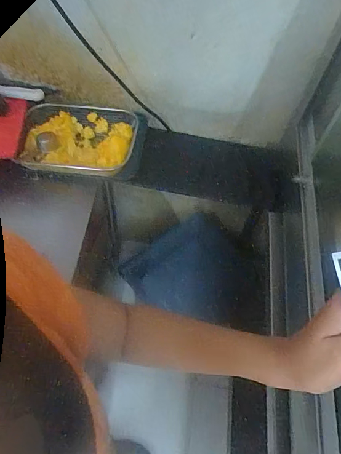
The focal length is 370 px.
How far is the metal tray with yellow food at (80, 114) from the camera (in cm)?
88.4
